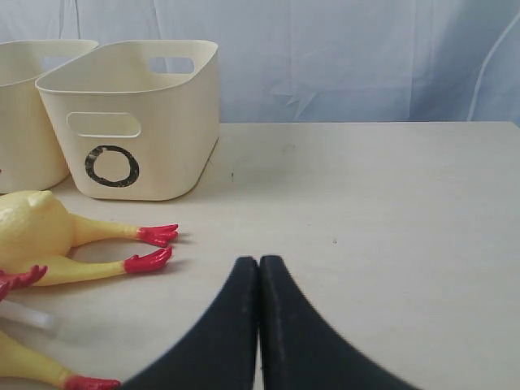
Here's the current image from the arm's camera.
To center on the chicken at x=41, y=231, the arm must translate left.
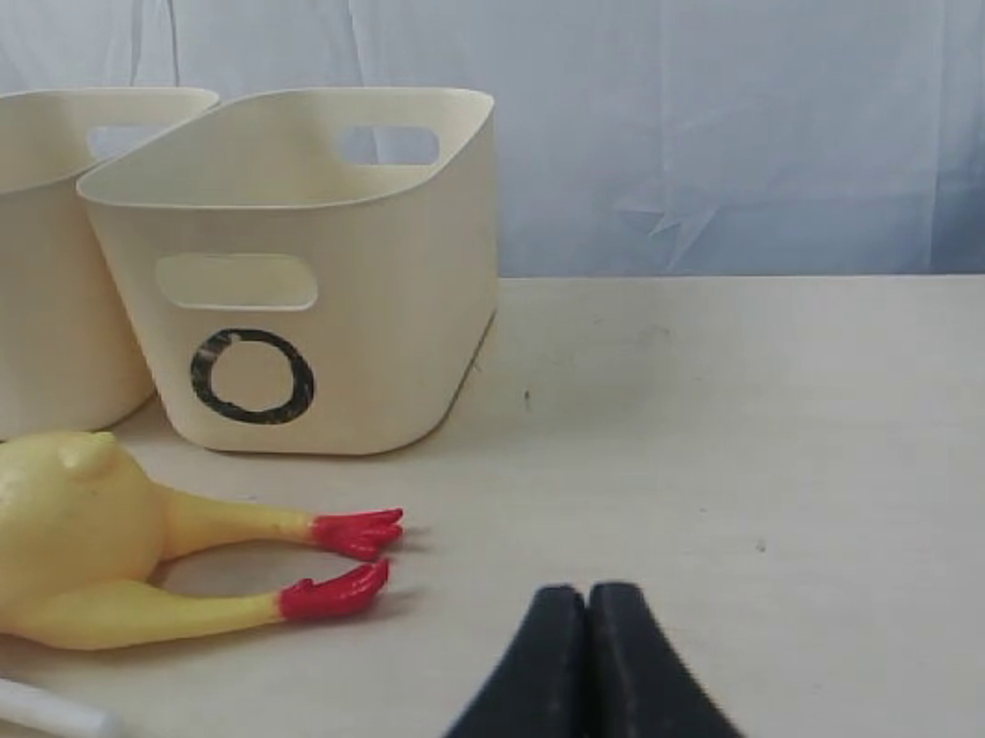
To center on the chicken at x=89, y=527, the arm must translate left.
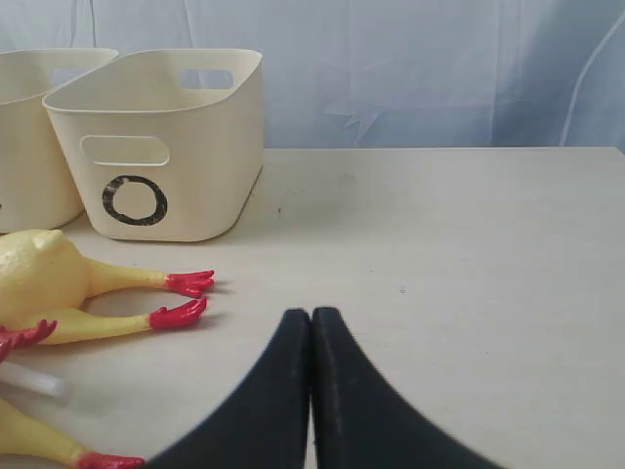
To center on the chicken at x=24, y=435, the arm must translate left.
